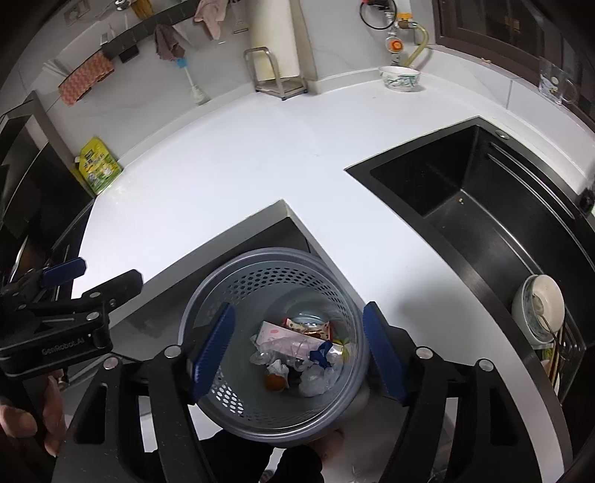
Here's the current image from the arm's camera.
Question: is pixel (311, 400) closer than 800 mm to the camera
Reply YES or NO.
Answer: YES

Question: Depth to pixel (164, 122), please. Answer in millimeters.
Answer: 558 mm

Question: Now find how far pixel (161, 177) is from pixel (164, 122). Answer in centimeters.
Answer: 32.1 cm

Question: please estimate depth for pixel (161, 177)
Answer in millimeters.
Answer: 419 mm

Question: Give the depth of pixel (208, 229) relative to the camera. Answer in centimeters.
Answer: 29.0 cm

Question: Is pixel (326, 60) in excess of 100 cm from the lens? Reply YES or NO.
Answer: NO

